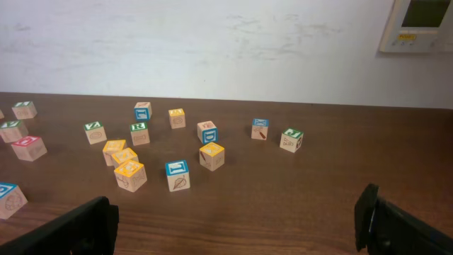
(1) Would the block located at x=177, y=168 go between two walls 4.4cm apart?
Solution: yes
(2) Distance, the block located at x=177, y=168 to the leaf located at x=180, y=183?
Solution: My estimate is 2.1cm.
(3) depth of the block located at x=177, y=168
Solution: 32.9cm from the camera.
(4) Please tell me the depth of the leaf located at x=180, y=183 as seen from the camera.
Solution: The camera is 33.1cm from the leaf located at x=180, y=183.
